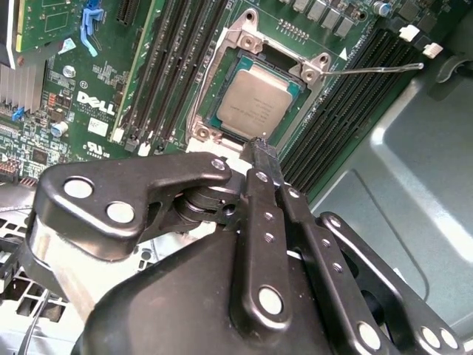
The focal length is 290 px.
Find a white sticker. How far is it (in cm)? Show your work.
Pixel: (97, 127)
Edges: (89, 123), (107, 130)
Size in pixels = √((107 − 89)² + (130 − 123)²) = 19 px
Real size ≈ 1.4 cm
Depth = focal length × real size / size in pixels = 290 × 1.4 / 19 = 21.4 cm
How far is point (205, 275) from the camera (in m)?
0.07
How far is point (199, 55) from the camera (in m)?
0.19
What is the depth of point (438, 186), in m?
0.16
